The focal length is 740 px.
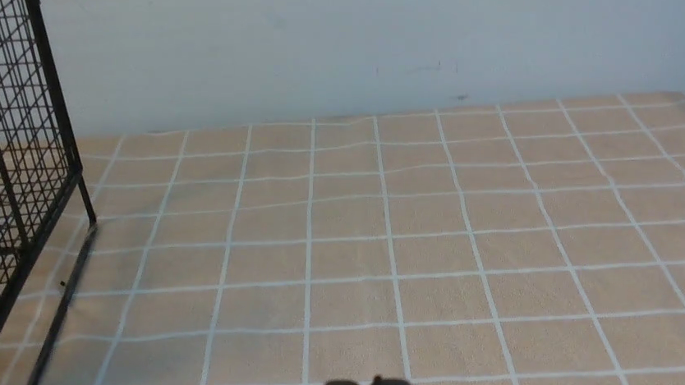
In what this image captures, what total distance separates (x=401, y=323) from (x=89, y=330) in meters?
0.16

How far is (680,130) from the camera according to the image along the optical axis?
568 mm

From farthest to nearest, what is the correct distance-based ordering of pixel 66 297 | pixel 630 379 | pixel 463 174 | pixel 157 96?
pixel 157 96 → pixel 463 174 → pixel 66 297 → pixel 630 379

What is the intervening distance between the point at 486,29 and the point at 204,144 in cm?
23.1

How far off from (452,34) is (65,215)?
309 mm

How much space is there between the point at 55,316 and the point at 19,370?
0.04 m

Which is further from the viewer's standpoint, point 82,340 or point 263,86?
point 263,86

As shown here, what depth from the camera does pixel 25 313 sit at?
400 millimetres

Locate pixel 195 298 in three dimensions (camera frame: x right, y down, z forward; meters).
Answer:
(-0.081, 0.059, 0.409)

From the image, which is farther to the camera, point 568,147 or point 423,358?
point 568,147

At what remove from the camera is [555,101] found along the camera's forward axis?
2.029ft

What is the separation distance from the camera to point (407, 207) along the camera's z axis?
0.48 m

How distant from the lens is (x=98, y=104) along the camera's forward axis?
22.95 inches

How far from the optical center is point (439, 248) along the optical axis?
444 millimetres

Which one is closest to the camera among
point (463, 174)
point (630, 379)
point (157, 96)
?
point (630, 379)

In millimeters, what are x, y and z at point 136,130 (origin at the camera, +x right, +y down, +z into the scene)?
(-163, -49, 597)

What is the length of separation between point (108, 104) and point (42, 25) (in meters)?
0.17

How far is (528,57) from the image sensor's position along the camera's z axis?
590mm

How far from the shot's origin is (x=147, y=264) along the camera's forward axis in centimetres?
43.8

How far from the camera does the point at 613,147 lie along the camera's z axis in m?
0.55

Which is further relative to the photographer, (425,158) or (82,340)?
(425,158)

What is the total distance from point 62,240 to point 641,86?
18.01 inches

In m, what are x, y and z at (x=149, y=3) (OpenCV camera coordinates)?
(-0.138, -0.135, 0.546)
